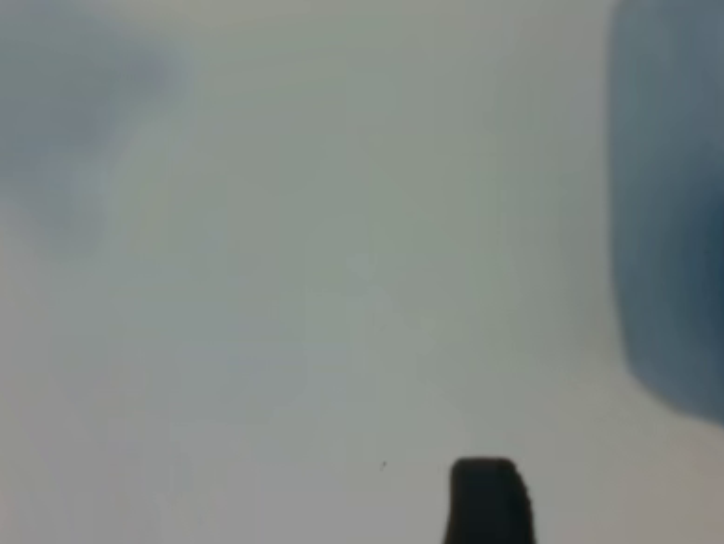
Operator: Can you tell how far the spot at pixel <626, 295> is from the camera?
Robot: 43.6 cm
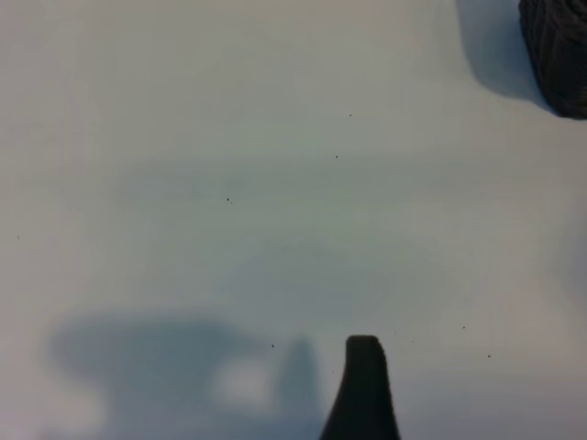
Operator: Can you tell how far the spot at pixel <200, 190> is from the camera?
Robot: 34.4 cm
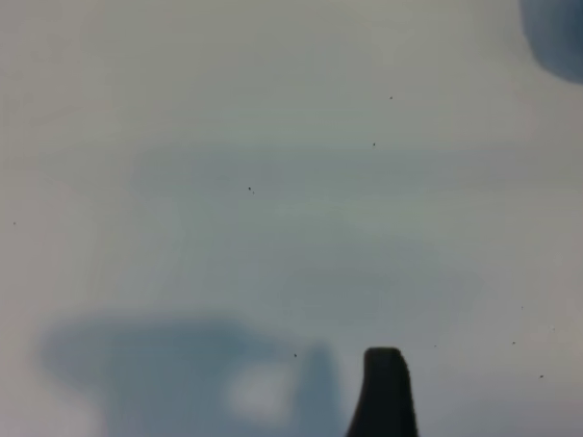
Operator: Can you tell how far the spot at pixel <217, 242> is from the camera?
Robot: 32.5 cm
